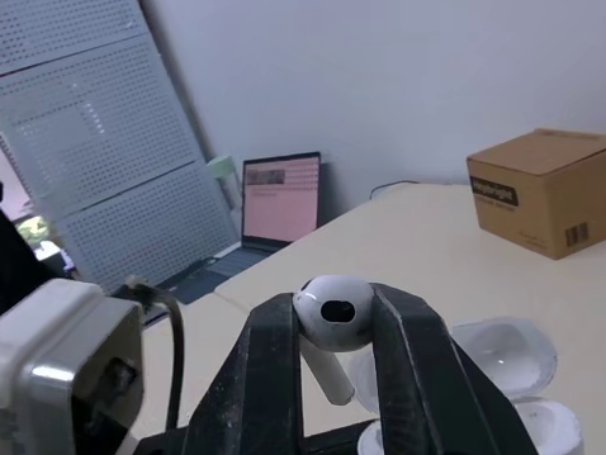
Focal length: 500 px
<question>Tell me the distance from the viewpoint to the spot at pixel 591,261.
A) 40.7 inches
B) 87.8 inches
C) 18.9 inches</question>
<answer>C</answer>
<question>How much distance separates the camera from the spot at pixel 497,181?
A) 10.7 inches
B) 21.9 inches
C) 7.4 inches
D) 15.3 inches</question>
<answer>B</answer>
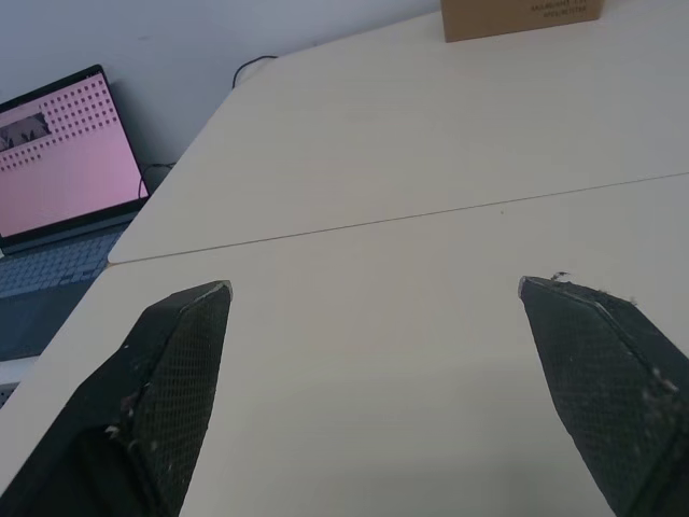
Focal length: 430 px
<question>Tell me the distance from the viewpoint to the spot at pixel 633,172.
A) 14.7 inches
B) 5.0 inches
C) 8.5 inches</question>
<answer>C</answer>
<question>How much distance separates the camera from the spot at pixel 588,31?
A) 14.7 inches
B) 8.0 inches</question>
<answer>A</answer>
